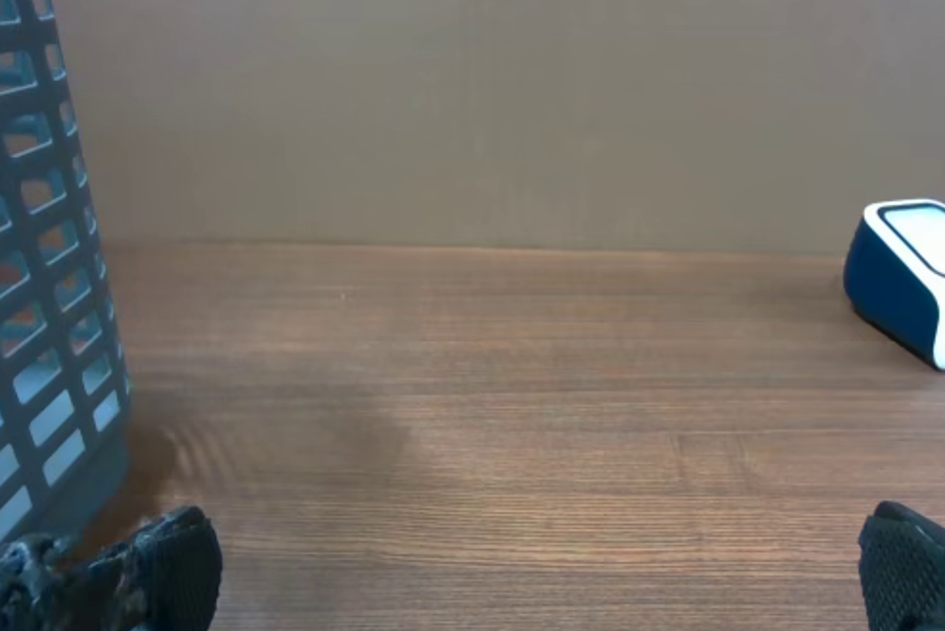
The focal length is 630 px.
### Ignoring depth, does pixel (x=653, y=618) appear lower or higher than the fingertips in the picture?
lower

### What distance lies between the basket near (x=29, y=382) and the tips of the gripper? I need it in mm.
259 mm

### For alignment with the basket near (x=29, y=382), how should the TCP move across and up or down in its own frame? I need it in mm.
209 mm to the left; 61 mm down

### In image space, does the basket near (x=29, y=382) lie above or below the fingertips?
above

